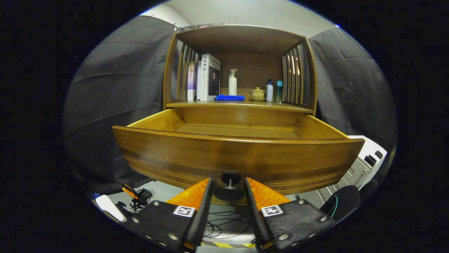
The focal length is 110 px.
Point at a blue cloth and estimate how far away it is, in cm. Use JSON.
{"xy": [222, 97], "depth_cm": 54.3}
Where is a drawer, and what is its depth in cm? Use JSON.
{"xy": [178, 158], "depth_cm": 17.0}
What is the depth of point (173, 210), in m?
0.06
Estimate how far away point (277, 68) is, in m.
0.58
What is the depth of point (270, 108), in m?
0.34
